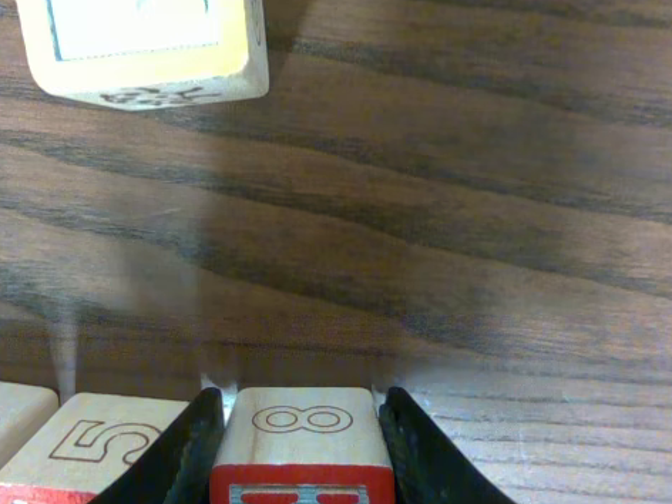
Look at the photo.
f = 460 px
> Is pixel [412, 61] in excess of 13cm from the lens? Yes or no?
no
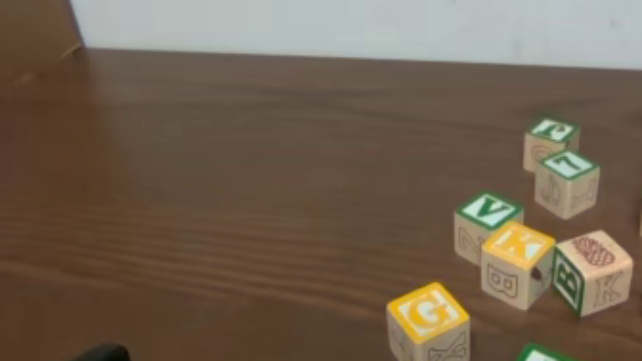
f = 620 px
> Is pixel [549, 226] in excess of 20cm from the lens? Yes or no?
yes
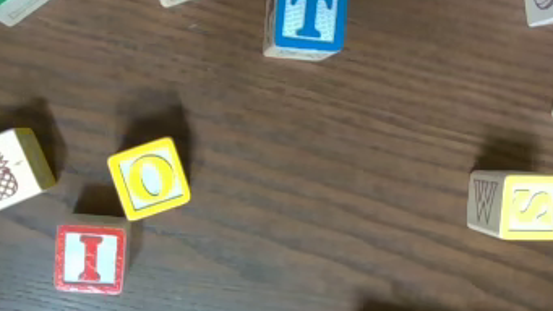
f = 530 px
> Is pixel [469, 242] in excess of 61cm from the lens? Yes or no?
no
